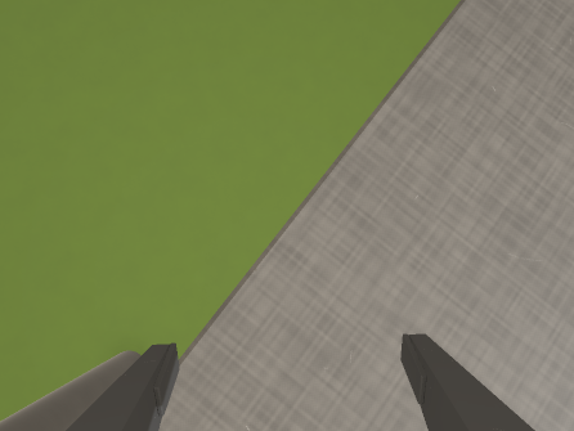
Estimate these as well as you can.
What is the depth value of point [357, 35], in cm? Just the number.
122.3
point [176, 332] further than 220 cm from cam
no
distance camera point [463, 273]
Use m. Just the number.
0.175
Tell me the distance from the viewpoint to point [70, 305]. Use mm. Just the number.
1070
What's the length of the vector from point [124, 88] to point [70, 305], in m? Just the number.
0.618
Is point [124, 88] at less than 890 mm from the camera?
no
